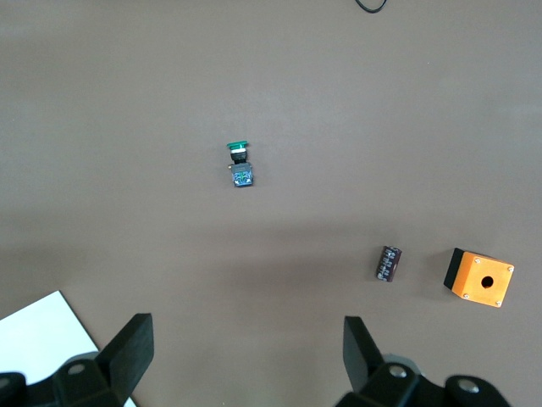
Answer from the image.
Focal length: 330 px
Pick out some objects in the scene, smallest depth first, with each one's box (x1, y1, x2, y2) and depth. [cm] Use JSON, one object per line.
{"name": "orange box", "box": [444, 248, 514, 308], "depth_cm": 56.3}
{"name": "white board", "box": [0, 291, 97, 385], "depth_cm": 57.1}
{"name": "black cylindrical capacitor", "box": [376, 246, 402, 282], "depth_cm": 60.0}

